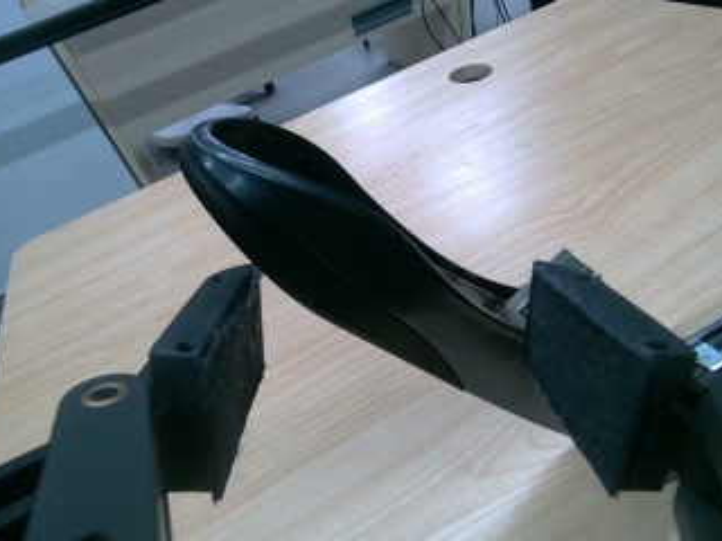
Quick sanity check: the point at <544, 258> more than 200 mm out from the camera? Yes
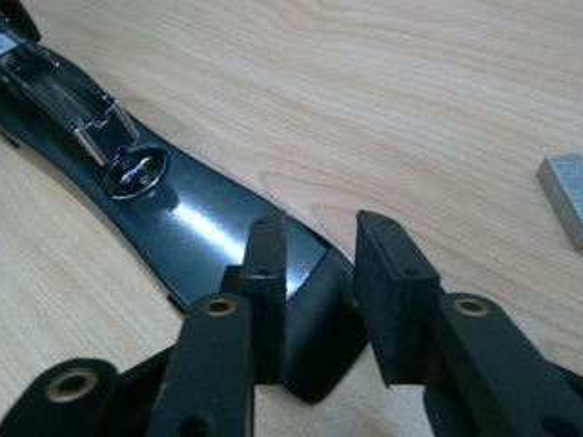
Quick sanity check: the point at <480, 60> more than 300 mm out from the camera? No
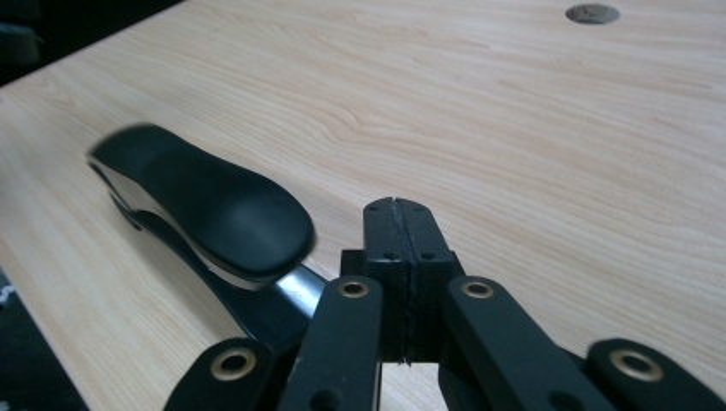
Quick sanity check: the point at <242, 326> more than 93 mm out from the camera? Yes
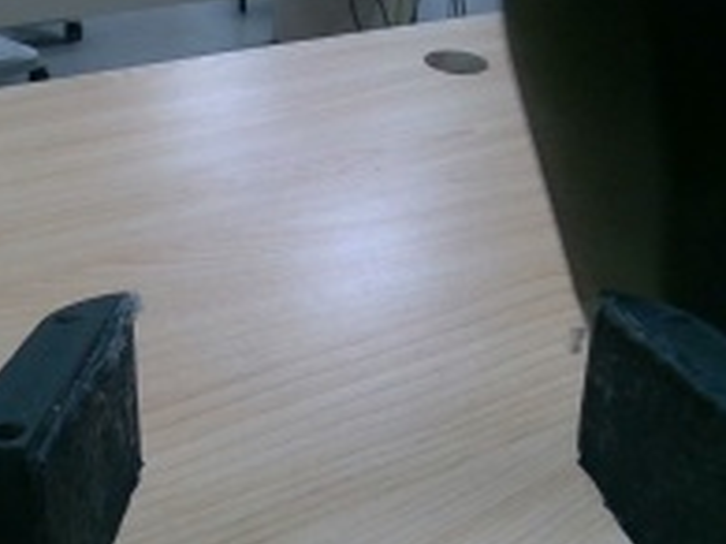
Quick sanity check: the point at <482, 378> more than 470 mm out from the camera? No
